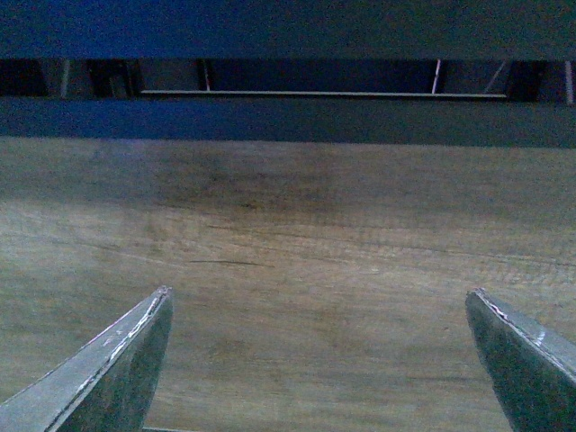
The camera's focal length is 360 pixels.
### I need to know: is pixel column 367, row 371 over 10cm from the camera? Yes or no?
yes

### How far do you reckon pixel column 337, row 183 is from pixel column 350, row 274? Round it.
My estimate is 8cm.

### What's the z-distance of pixel column 541, row 390 from the camera? Round it.
It's roughly 7cm from the lens.

### Tell me how far into the scene pixel column 508, row 202 sits, measured from the camera. Round it.
Approximately 24cm.

### Depth to pixel column 512, row 189, please. Round it.
Depth: 24cm.

### How much distance lies between pixel column 367, row 371 and pixel column 508, row 202, point to point? Round it.
roughly 20cm

### How far is it from pixel column 283, row 221 over to pixel column 541, row 390? Round it.
They're about 20cm apart.

